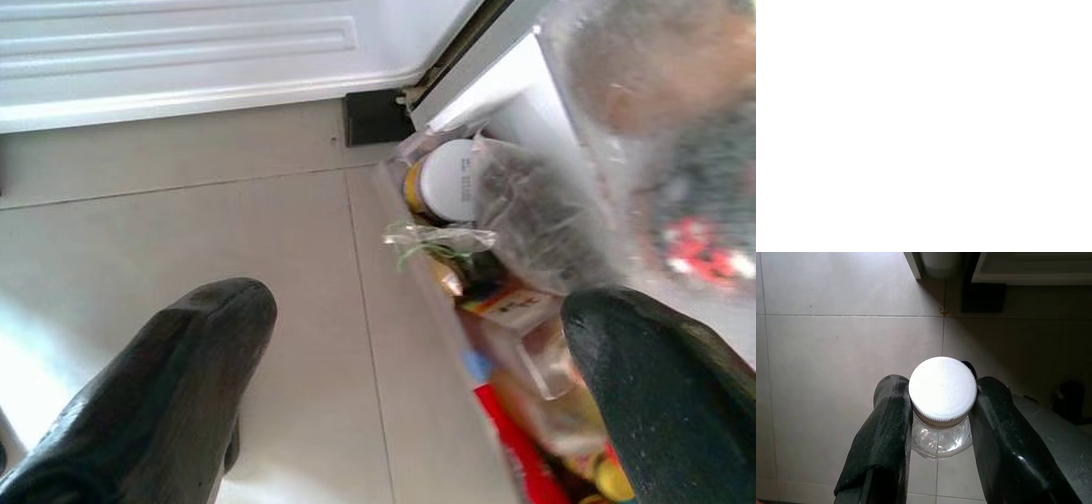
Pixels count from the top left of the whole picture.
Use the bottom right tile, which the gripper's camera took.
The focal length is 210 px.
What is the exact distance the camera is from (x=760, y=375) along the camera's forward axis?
0.717 meters

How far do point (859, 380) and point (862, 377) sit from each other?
15mm

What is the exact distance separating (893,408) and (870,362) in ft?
1.981

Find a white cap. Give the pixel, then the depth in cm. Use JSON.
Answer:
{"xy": [941, 388], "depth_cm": 8.4}

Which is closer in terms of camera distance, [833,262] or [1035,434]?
[1035,434]

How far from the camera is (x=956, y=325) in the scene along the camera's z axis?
61.0 cm

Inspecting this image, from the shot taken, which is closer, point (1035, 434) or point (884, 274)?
point (1035, 434)

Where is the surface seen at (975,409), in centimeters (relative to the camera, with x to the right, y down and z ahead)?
(2.1, 1.3, 8.6)

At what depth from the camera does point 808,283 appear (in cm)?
65.1

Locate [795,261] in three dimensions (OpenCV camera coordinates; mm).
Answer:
(-395, -360, 647)

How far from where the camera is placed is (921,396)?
8.2cm

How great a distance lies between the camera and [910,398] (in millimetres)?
84

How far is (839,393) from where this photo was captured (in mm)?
682

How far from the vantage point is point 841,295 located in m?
0.641

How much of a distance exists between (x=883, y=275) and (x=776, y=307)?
0.371 m

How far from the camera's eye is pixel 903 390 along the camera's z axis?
0.088 meters

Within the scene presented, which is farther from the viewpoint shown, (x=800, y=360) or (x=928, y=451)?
(x=800, y=360)

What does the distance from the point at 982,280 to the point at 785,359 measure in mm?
653
